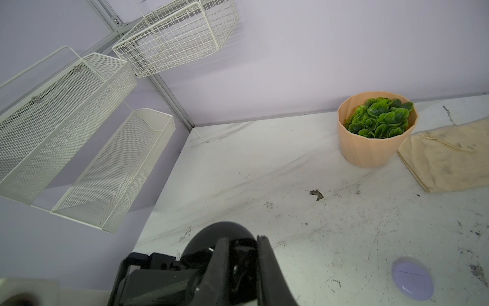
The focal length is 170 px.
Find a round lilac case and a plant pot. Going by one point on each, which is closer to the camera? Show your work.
Round lilac case: at (411, 277), depth: about 27.8 cm
Plant pot: at (367, 152), depth: about 36.4 cm
Comparison: 27.8 < 36.4
Closer: round lilac case
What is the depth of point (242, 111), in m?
0.70
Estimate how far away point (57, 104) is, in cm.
40.5
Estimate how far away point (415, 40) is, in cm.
39.7
